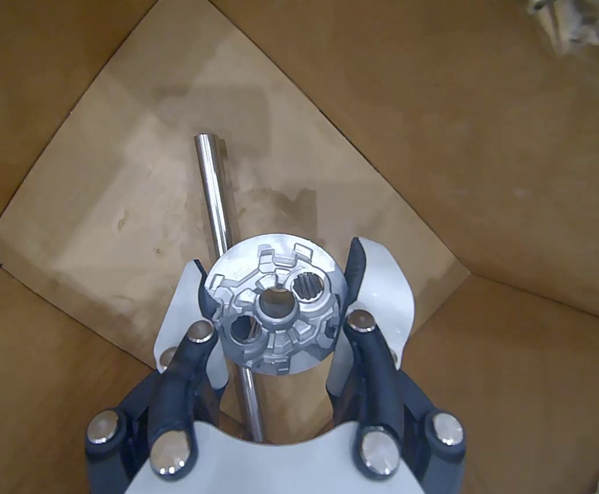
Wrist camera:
Along the viewing direction, how far away is the cast-metal disc at (272, 314)? -> It's roughly 10.7 cm from the lens.
Relative to the camera, is the spot at pixel (40, 491) nearer than the spot at pixel (316, 188)? Return a boolean. -> true
What distance is the spot at pixel (87, 392) from the camera at? -> It's about 15.0 cm away.
